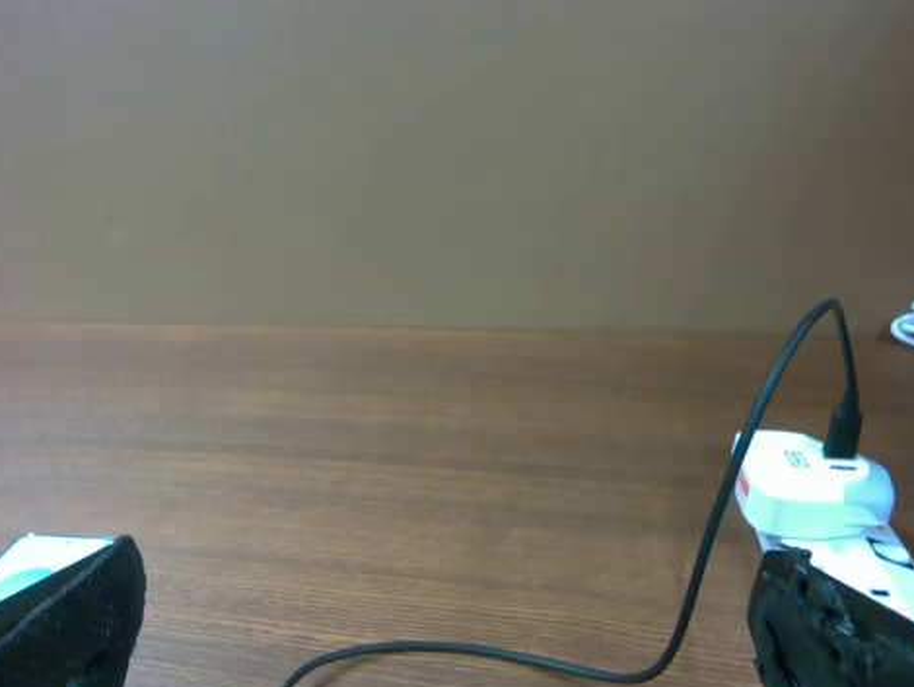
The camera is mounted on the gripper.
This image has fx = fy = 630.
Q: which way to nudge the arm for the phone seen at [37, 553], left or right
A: left
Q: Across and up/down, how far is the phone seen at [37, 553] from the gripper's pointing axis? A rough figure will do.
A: 24 cm left and 19 cm down
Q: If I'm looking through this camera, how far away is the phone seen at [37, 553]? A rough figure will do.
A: around 36 cm
